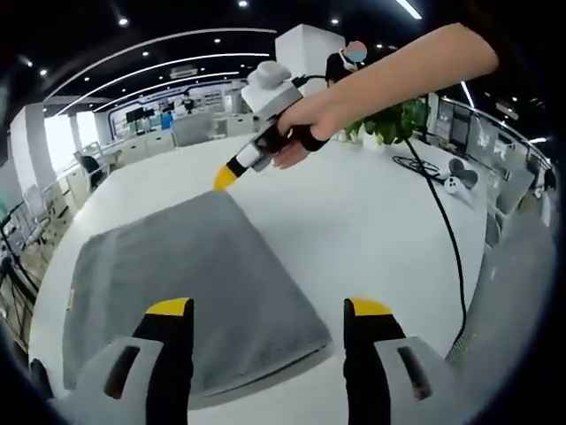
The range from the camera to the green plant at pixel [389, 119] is 22 inches.
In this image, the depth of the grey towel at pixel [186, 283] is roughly 8 inches.
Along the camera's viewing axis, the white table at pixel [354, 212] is 13 inches out.
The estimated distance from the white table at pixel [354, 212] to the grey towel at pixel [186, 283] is 12 inches.
